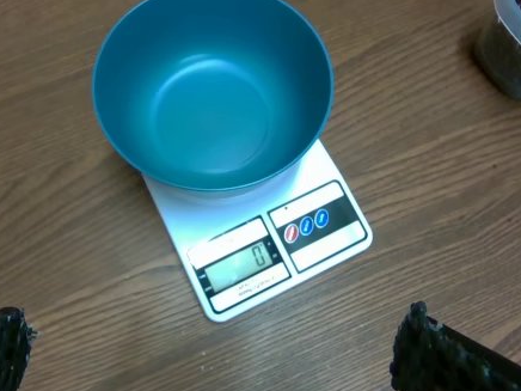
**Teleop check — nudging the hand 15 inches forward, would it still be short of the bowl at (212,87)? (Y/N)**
N.

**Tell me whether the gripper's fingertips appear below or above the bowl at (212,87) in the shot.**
Below.

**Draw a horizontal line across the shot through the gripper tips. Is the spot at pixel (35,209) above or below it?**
Above.

